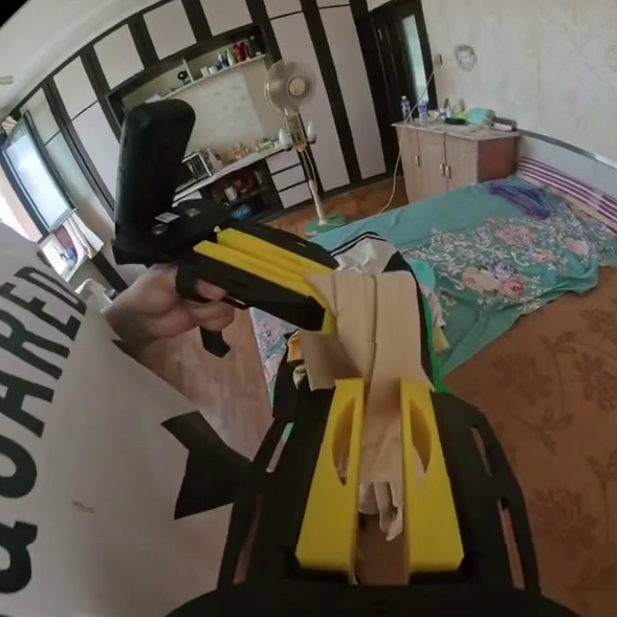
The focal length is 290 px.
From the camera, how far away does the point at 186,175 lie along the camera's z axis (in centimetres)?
376.7

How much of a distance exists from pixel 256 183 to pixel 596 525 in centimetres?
459.0

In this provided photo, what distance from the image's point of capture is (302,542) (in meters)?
0.05

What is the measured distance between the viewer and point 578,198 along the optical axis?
56.95 inches

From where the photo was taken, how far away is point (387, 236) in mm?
1714

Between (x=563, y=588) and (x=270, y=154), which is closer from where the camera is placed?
(x=563, y=588)

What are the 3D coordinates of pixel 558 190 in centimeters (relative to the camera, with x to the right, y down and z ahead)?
(171.4, -100.9, 159.9)

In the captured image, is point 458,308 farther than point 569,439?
Yes

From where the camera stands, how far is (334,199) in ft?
13.59

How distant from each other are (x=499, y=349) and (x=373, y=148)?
3908mm

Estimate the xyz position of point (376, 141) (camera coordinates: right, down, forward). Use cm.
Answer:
(82.7, -240.3, 389.2)

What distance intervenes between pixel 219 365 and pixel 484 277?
1991mm

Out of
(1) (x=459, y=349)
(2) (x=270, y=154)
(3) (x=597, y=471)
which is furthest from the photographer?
(2) (x=270, y=154)

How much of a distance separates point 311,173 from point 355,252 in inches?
109.90

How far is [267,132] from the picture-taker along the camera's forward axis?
3.89 m

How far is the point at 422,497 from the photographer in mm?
58

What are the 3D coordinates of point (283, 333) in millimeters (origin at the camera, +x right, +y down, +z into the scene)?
(-112, 107, 1305)

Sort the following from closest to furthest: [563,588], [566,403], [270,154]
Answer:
[563,588] → [566,403] → [270,154]

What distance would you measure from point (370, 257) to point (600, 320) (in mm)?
1029

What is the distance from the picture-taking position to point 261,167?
12.710 ft

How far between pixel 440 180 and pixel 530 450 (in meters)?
2.62

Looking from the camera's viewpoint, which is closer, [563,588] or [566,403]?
[563,588]

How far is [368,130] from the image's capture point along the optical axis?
12.398 feet
